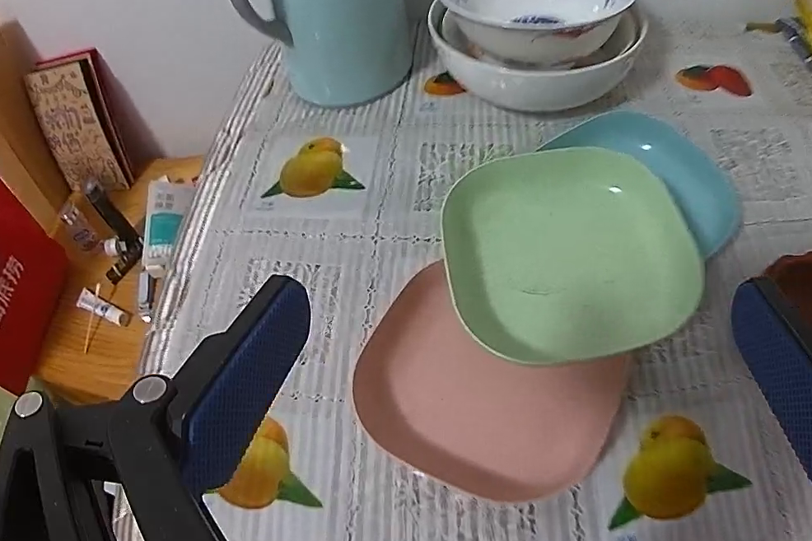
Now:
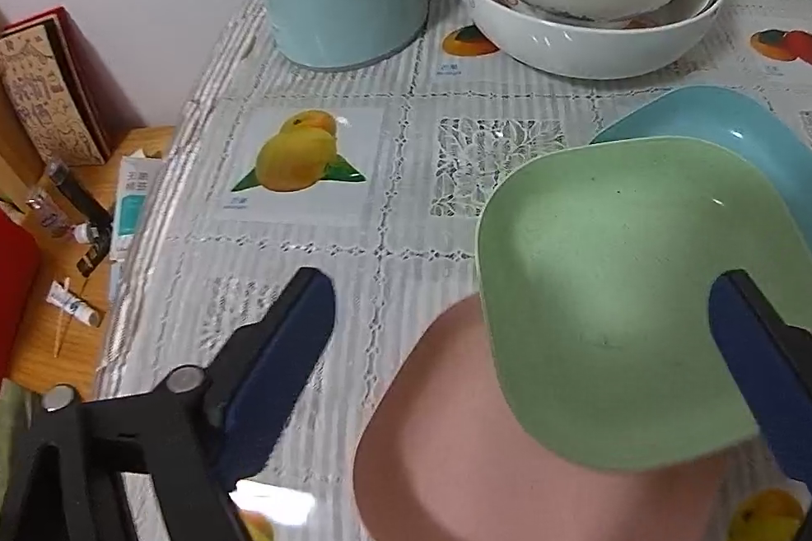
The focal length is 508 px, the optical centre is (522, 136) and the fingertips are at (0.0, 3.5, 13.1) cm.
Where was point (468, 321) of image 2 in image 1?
[438, 281]
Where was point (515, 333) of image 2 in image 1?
[471, 288]
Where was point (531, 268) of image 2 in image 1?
[482, 243]
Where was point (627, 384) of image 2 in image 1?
[550, 318]
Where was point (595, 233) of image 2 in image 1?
[529, 218]
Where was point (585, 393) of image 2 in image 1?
[520, 323]
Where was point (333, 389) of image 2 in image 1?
[339, 335]
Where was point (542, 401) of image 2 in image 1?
[492, 331]
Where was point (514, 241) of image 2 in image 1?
[470, 221]
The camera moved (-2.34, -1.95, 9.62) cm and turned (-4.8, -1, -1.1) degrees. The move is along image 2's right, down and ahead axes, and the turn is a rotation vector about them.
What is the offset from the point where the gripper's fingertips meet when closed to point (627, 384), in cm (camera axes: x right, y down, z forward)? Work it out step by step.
Same point in image 1: (550, 318)
Lens distortion: too large to triangulate
Estimated depth ≈ 18.2 cm
Right of the camera ≈ 4.2 cm
Down from the camera ≈ 9.9 cm
From the fingertips = (right, down, depth) − fingertips = (4.2, 9.9, 18.2) − (0.0, 3.5, 13.1) = (4.2, 6.4, 5.1) cm
If I closed now, would that point be between the fingertips? no
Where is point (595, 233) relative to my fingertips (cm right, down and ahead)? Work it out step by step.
Same point in image 1: (529, 218)
Lens distortion: small
Without the rotation = (529, 218) rotated by (4.8, 1, 1.1) degrees = (537, 175)
Parallax in x = 537 − 595 = -58 px
Pixels from centre = 537 − 522 = 15 px
Depth = (focal length × move right − pixels from centre × move ahead) ÷ parallax = (508 × (-2.34) − 15 × 9.62) ÷ (-58) = (-1188.72 − 144.3) ÷ (-58) = -1333.02 ÷ (-58) = 23.0 cm
Right of the camera ≈ 3.4 cm
Down from the camera ≈ 4.5 cm
From the fingertips = (right, down, depth) − fingertips = (3.4, 4.5, 23.0) − (0.0, 3.5, 13.1) = (3.4, 1.0, 9.9) cm
If I closed now, would that point be between the fingertips? no
